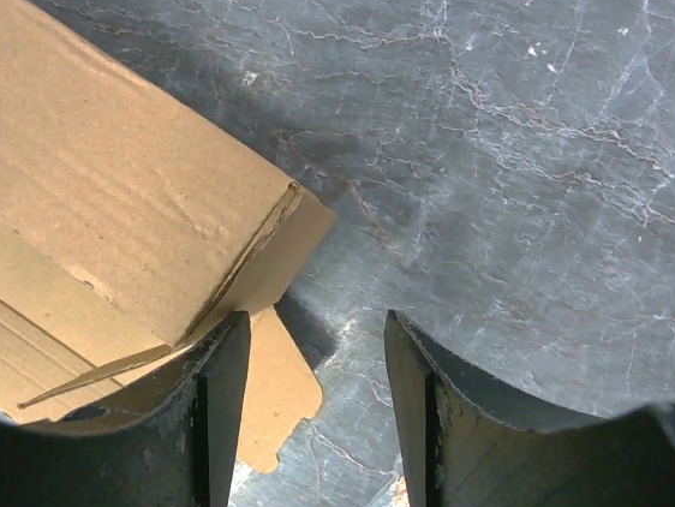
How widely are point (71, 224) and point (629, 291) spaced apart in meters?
0.22

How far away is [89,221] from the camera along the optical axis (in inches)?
4.38

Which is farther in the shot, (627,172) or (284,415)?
(284,415)

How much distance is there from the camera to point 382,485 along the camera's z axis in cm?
25.0

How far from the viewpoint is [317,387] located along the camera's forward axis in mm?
236

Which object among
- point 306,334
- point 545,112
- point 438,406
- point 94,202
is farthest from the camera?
point 306,334

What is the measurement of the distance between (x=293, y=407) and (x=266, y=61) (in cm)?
16.6

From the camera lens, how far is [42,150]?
11.4cm

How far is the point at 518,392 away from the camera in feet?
0.28

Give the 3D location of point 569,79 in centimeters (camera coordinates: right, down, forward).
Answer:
(9.6, -7.1, 19.6)

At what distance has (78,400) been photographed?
240mm

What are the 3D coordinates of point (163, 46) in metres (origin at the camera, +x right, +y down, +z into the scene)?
(-0.079, -0.094, 0.211)

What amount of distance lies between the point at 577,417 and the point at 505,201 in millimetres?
153

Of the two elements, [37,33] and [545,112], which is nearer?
[37,33]

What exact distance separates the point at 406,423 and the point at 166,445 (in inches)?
2.57

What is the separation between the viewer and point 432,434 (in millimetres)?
90

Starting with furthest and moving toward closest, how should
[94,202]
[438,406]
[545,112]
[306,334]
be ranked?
[306,334] → [545,112] → [94,202] → [438,406]

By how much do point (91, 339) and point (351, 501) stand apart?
0.16m

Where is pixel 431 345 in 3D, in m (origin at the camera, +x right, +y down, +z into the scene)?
(0.023, 0.022, 0.113)

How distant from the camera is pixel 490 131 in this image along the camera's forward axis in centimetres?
20.4

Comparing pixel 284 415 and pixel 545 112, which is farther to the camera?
pixel 284 415

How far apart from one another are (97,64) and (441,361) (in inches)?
4.37

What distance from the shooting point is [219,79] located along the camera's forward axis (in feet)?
0.69
